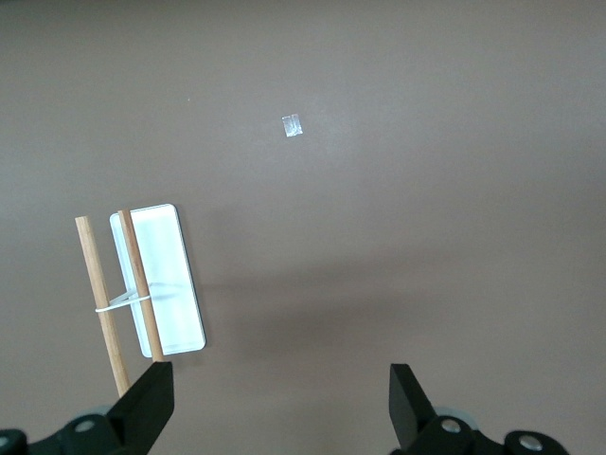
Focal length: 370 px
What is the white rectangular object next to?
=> It is next to two wooden sticks.
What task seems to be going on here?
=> The gripper seems to be approaching or handling a pair of wooden sticks joined by a white band.
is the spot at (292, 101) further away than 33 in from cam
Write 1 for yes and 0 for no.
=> 0
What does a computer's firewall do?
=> A firewall monitors network traffic and blocks connections that its rules do not allow.
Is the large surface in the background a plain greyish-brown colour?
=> Yes, the background surface is a plain greyish brown.
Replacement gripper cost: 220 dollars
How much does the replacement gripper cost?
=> The replacement gripper costs 220 dollars.
